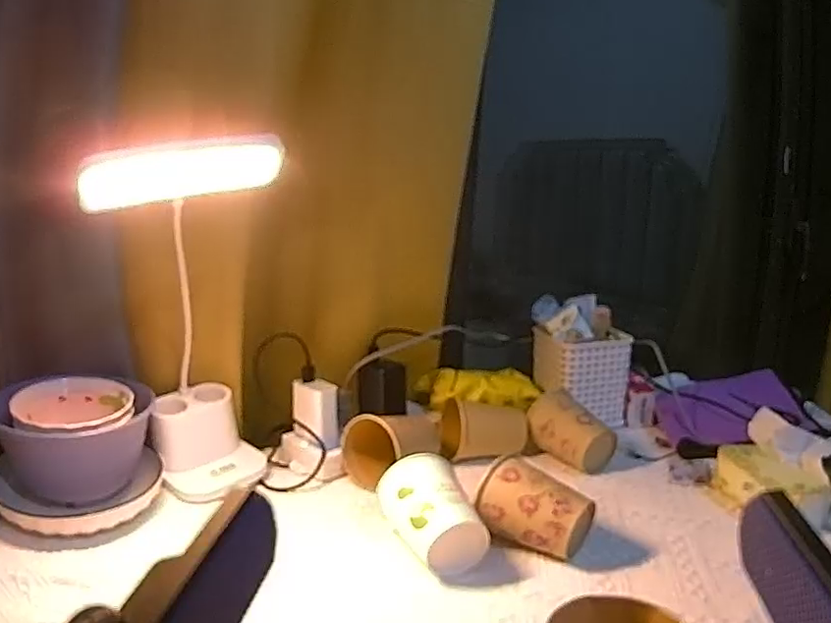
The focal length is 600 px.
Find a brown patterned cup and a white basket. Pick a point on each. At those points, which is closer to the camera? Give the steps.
Brown patterned cup: at (520, 502), depth ≈ 45.7 cm
White basket: at (591, 368), depth ≈ 71.3 cm
Comparison: 45.7 < 71.3
Answer: brown patterned cup
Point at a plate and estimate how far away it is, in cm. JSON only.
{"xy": [34, 515], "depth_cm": 34.8}
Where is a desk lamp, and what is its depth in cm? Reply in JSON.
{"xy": [198, 444], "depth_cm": 51.4}
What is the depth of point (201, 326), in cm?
52.8
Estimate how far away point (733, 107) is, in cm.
128.4
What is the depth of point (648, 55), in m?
1.15
